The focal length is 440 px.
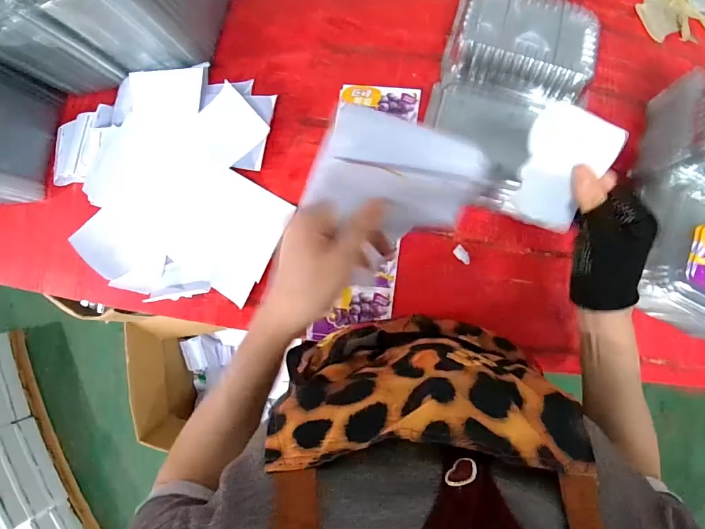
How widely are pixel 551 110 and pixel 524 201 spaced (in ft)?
0.253

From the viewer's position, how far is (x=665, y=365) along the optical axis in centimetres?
51.6

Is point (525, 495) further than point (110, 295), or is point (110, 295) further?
point (110, 295)

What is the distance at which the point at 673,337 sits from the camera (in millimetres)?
517

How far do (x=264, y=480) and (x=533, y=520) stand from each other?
0.140 meters

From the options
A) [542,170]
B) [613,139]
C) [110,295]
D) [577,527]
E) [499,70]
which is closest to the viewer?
[577,527]

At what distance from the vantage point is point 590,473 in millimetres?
198

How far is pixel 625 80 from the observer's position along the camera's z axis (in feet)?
1.764

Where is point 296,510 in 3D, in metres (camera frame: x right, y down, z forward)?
(-0.031, 0.117, 0.186)

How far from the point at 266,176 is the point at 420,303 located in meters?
0.282

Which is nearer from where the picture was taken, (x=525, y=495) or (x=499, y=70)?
(x=525, y=495)

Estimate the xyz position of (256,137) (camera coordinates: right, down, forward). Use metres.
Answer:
(-0.139, -0.180, 0.588)

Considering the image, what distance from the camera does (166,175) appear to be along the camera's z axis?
0.614 meters

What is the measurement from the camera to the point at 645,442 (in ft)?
1.036

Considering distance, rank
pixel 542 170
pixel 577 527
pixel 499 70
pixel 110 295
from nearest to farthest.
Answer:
1. pixel 577 527
2. pixel 542 170
3. pixel 499 70
4. pixel 110 295

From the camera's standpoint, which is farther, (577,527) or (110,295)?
(110,295)

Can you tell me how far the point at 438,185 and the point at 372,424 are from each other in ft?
0.606

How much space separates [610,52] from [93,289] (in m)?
0.923

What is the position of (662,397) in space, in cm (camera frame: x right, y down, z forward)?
(136.5, 57.4, 150.6)

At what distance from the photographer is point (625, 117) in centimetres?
53.8

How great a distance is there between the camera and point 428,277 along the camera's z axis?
1.862 feet

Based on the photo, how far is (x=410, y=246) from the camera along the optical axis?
0.573 meters

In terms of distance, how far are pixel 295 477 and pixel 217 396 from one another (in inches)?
6.69
